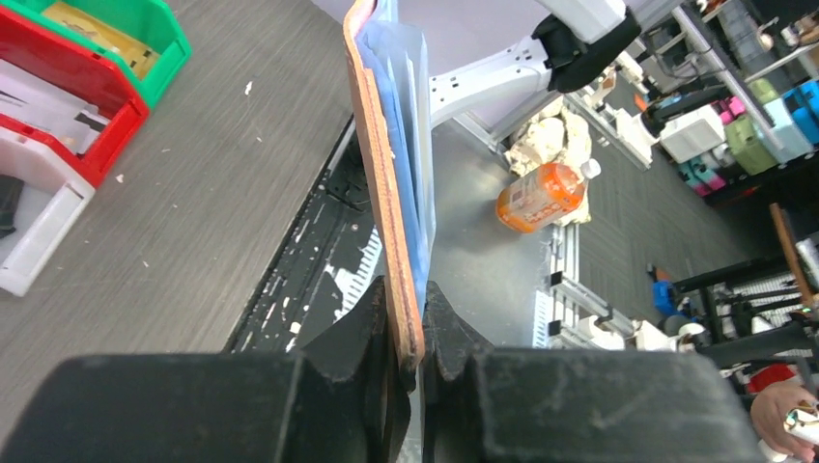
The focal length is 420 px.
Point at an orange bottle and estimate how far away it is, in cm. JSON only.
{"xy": [544, 195], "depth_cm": 74.4}
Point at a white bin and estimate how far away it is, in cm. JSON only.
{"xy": [58, 193], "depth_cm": 38.8}
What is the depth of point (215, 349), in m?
0.45
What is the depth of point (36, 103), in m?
0.43
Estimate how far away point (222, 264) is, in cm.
49.4
